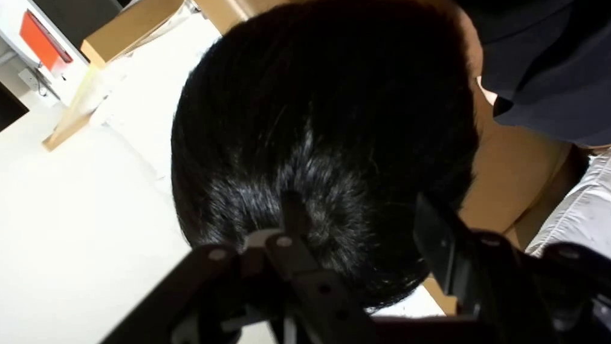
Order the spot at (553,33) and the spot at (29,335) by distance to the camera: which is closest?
spot at (553,33)
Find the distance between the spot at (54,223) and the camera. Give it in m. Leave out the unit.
2.15
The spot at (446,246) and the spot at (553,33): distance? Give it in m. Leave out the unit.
0.26
